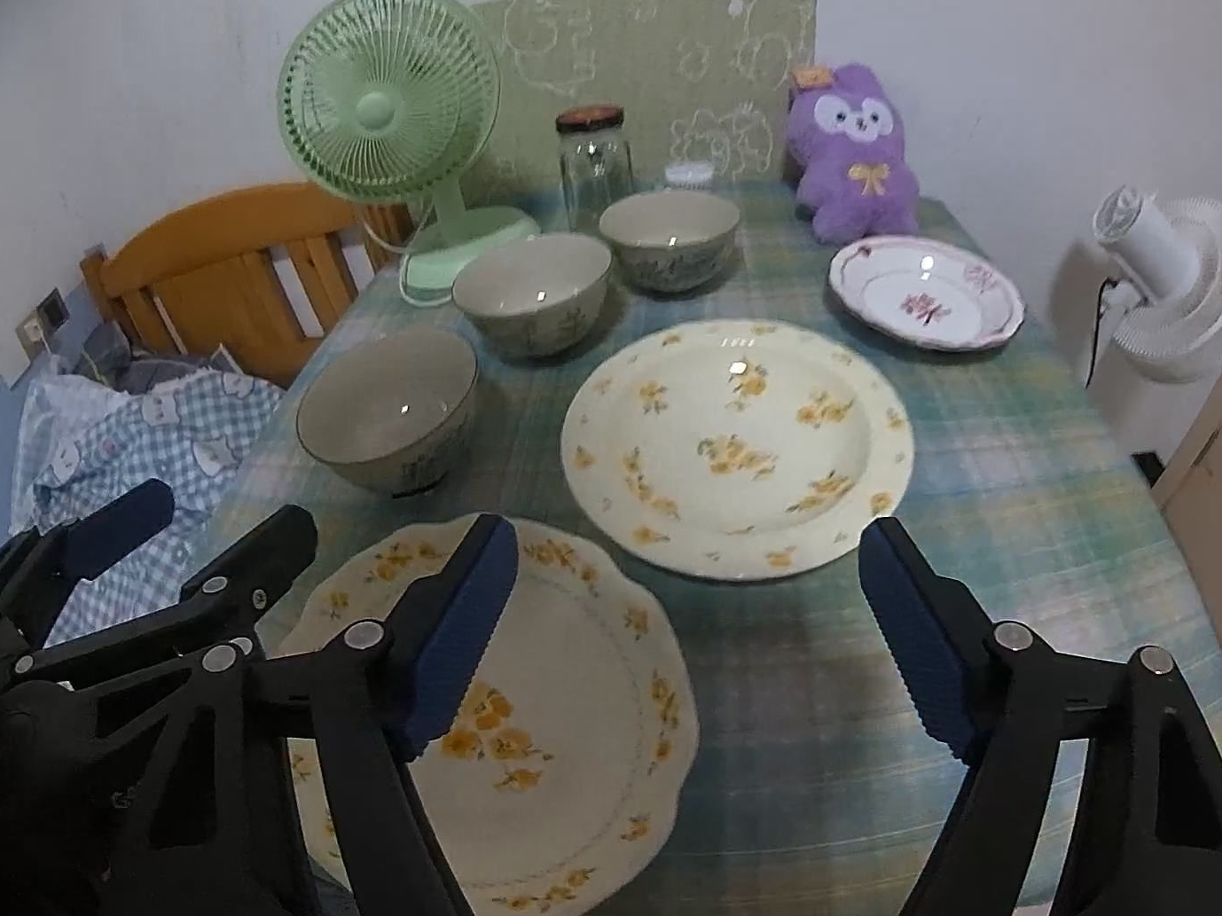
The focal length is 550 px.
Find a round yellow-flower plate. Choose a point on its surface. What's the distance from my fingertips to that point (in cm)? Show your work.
Where the fingertips would meet: pixel (691, 530), depth ≈ 12.9 cm
Round yellow-flower plate: pixel (736, 447), depth ≈ 33.6 cm
Forward = object depth − fingertip depth = 33.6 − 12.9 = 20.7 cm
Right of the fingertips ≈ 2.9 cm
Down from the fingertips ≈ 0.5 cm
Straight-line distance = √(forward² + right² + down²) = √(20.7² + 2.9² + 0.5²) = 20.9 cm
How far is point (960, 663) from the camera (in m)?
0.067
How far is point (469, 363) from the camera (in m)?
0.316
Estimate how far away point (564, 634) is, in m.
0.243
